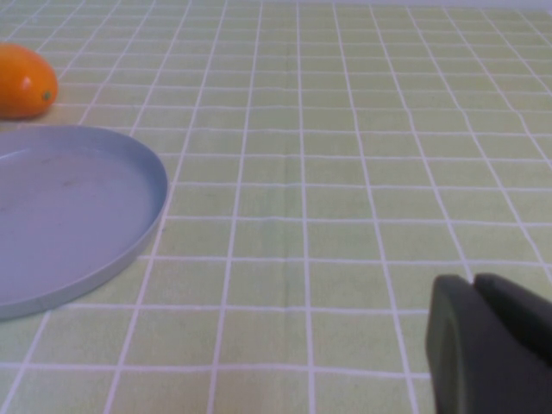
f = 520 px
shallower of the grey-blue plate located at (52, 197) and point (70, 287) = Point (70, 287).
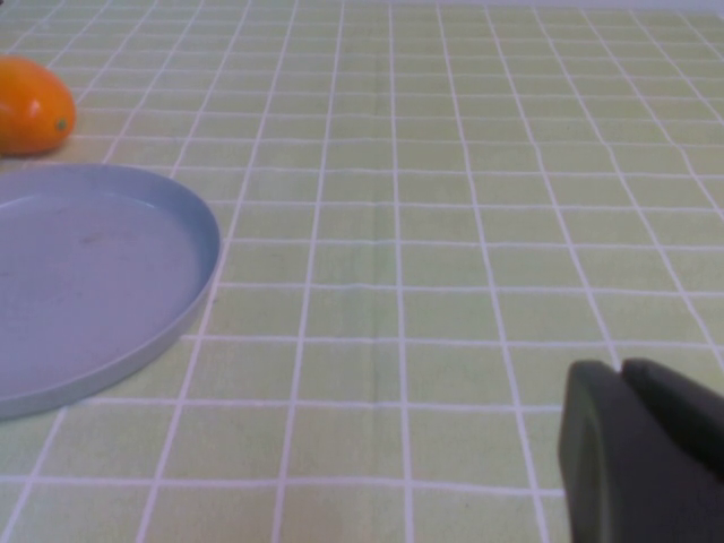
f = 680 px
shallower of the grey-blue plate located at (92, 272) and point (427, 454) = Point (427, 454).
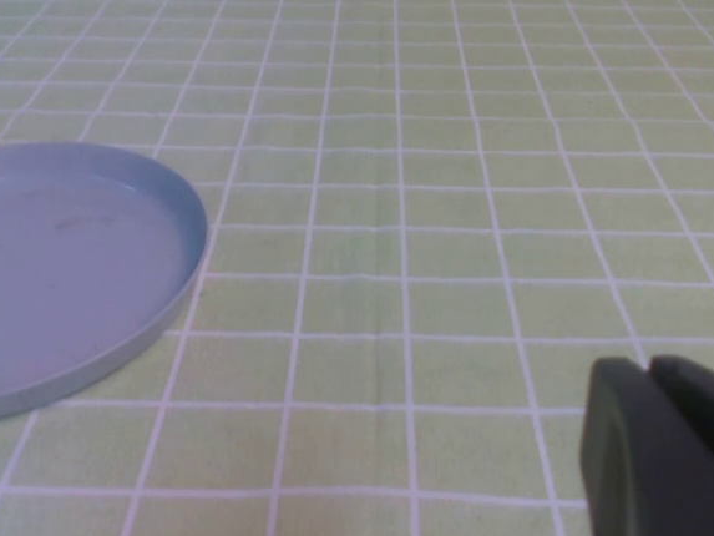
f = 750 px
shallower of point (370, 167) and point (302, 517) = Point (302, 517).
